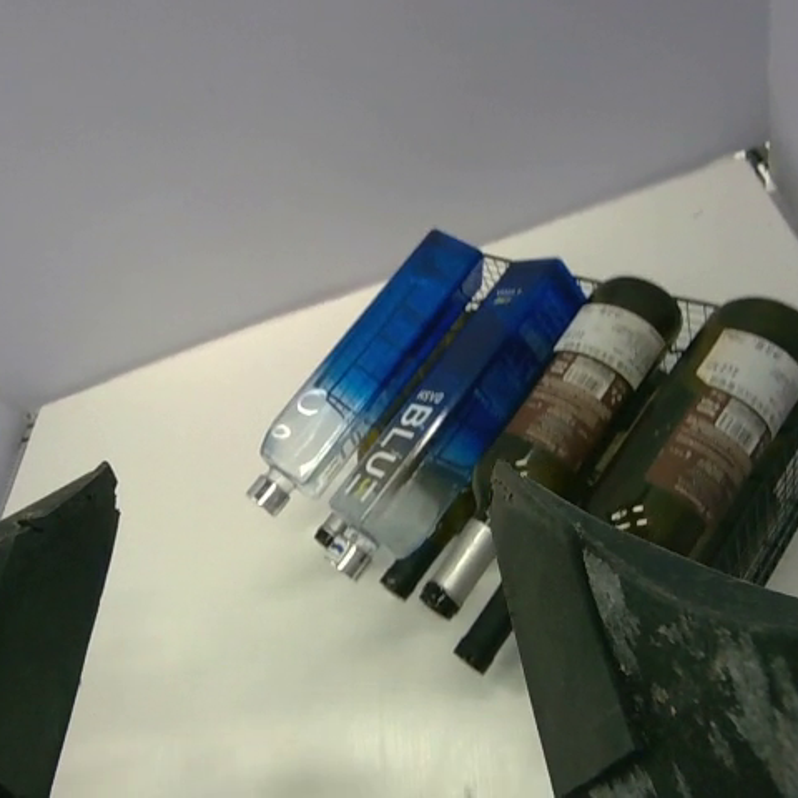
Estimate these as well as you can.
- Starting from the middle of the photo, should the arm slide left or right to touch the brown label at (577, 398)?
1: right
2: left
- 1
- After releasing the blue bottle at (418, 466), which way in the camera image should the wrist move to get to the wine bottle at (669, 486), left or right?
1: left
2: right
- 2
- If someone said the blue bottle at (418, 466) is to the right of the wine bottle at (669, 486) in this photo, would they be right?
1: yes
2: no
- 2
